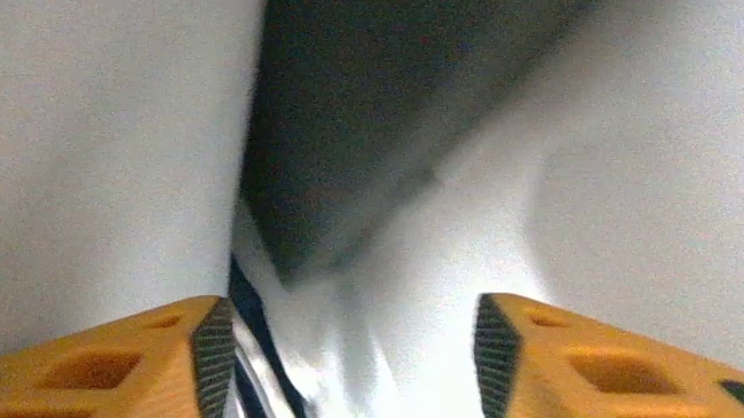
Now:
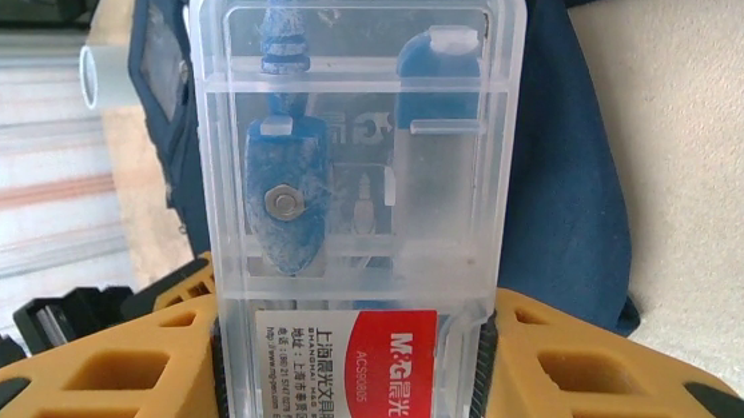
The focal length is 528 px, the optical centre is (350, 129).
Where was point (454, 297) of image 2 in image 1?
moved
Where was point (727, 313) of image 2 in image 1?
out of view
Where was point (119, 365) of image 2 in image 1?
on the gripper
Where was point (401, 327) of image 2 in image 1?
moved
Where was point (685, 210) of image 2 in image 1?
out of view
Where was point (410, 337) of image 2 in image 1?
moved
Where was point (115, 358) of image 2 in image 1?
on the gripper
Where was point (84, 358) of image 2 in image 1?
on the gripper
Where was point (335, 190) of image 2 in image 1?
out of view
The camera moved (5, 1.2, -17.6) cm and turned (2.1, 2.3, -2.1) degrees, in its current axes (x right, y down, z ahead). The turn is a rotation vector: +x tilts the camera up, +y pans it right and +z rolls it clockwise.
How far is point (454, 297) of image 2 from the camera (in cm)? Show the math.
Same point in image 1: it moved, so can't triangulate
Estimated depth ≈ 7.5 cm
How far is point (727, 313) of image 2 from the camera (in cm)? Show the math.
Same point in image 1: out of view, so can't triangulate
Estimated depth ≈ 18.4 cm
